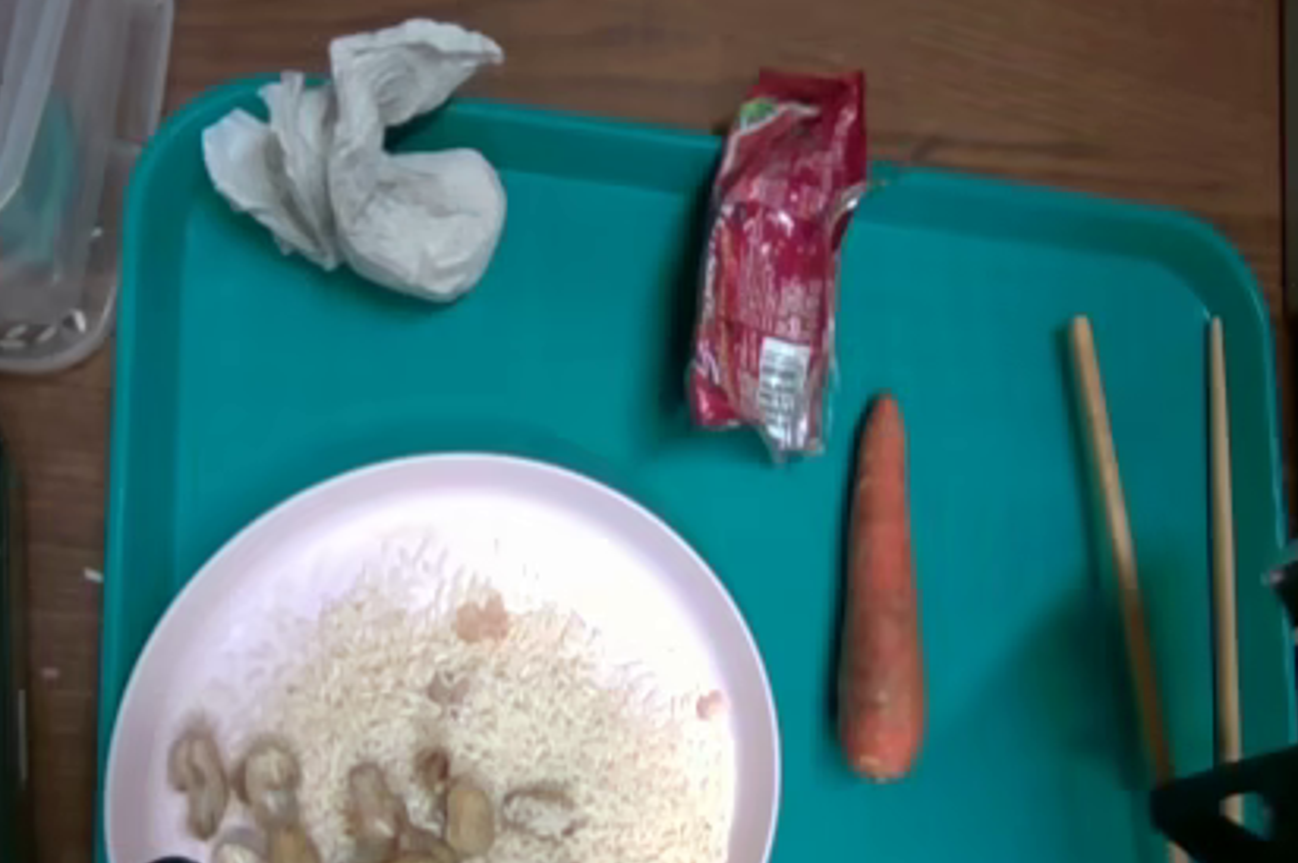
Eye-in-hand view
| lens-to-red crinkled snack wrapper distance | 33.5 centimeters |
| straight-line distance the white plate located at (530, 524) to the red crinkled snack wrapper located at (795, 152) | 15.0 centimeters |
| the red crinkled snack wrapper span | 11.7 centimeters |
